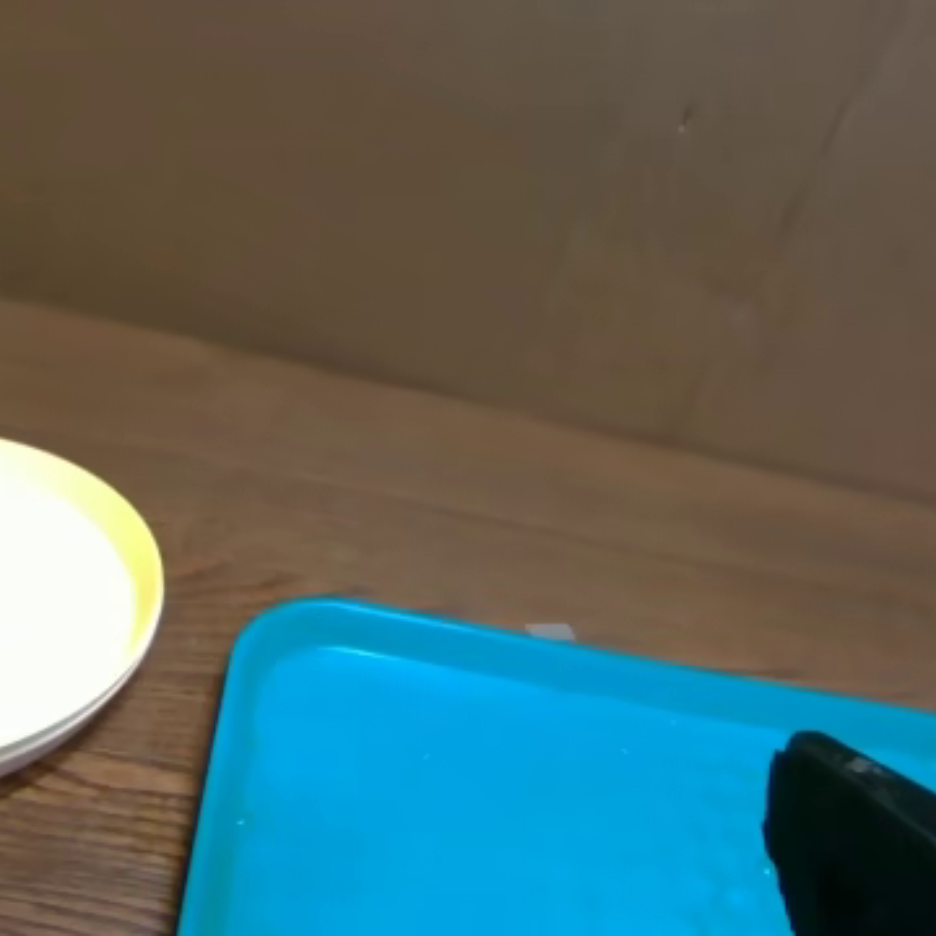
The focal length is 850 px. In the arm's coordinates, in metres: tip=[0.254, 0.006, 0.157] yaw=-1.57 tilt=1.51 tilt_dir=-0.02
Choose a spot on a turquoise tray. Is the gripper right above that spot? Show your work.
Turquoise tray: pixel (482, 781)
Going straight down, the gripper lands: below the picture
Error right in the picture: about 0.093 m
Error up in the picture: about 0.156 m
Picture right, in the arm's axes = (cos(yaw), sin(yaw)) = (cos(-1.57), sin(-1.57)) = (0.001, -1.000)
Picture up, in the arm's axes = (-sin(yaw), cos(yaw)) = (1.000, 0.001)
Move = error right * picture right + error up * picture up = 0.093 * (0.001, -1.000) + 0.156 * (1.000, 0.001) = (0.156, -0.093) m
New position = tip + move = (0.254, 0.006) + (0.156, -0.093) = (0.410, -0.087) m
Length of the move = sqrt(0.156^2 + (-0.093)^2) = 0.182 m
Lined up (within 0.02 m)? 0.182 >= 0.02, so no
